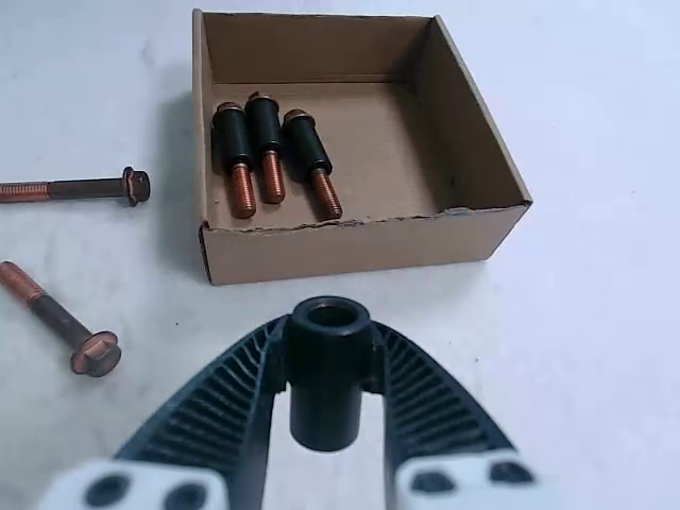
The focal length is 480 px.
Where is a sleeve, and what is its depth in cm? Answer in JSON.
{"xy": [330, 372], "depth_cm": 12.1}
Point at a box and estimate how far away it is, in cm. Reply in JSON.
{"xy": [351, 250], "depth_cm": 22.5}
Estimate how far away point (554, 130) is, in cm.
33.5
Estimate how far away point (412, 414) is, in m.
0.094
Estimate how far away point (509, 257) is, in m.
0.268
